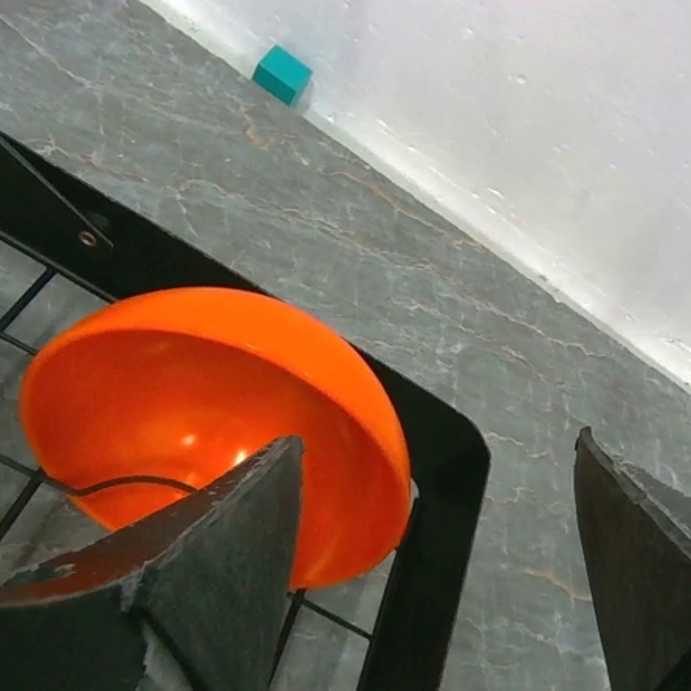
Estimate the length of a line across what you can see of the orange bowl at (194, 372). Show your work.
Real size: about 9.9 cm
Opposite edges: (53, 339), (410, 498)
Size in the image = sqrt((410 - 53)^2 + (498 - 339)^2) = 391 px
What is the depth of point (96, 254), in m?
0.22
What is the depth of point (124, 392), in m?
0.19
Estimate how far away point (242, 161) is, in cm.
33.6
